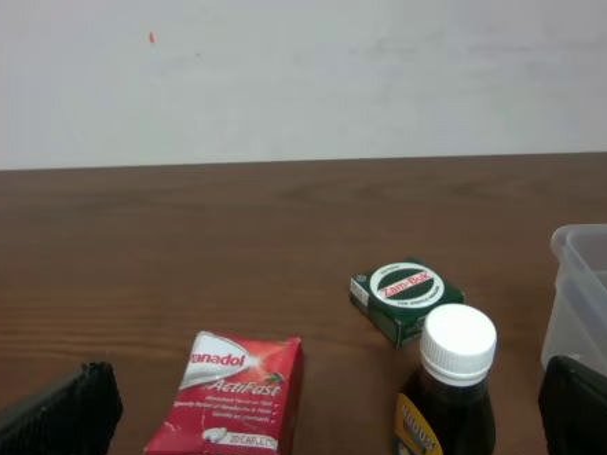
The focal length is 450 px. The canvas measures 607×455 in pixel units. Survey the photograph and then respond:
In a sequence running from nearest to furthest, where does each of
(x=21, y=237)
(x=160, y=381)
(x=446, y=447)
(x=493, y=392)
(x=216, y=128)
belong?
(x=446, y=447) < (x=493, y=392) < (x=160, y=381) < (x=21, y=237) < (x=216, y=128)

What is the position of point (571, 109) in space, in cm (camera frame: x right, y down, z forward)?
(34.9, -15.4, 56.3)

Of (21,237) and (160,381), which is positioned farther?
(21,237)

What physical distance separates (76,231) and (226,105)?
0.804 feet

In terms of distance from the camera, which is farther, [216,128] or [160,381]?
[216,128]

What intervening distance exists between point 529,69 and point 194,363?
522 millimetres

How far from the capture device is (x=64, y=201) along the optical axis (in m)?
0.566

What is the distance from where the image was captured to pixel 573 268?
23.2cm

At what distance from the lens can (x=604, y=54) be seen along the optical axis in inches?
20.74

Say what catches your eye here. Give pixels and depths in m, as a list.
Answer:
- red packet (230, 403): 0.247 m
- white cap (459, 340): 0.179 m
- small green box (399, 297): 0.332 m

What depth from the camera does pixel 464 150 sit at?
60.4cm

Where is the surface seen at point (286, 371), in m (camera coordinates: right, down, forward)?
(-0.010, 0.086, 0.266)

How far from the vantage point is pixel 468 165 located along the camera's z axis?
1.915 ft

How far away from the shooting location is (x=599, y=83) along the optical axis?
0.545 meters

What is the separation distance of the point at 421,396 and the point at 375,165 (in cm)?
43.4

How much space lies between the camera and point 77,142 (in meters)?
0.645

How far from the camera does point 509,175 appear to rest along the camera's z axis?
552 millimetres

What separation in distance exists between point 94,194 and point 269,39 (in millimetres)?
297
